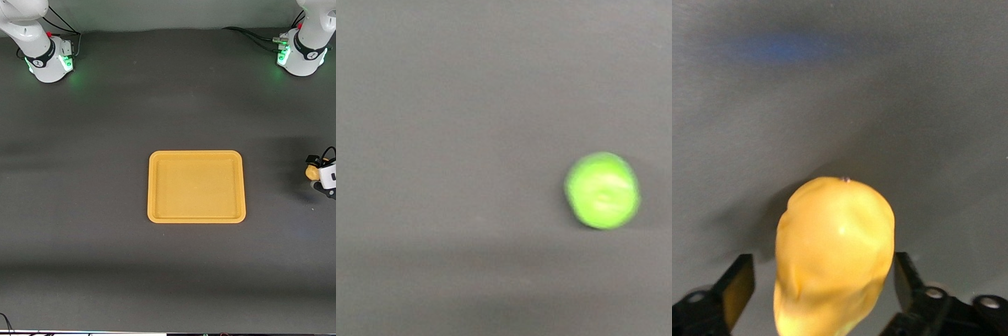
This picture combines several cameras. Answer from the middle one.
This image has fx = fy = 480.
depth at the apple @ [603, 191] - 44 centimeters
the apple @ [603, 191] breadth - 7 centimeters
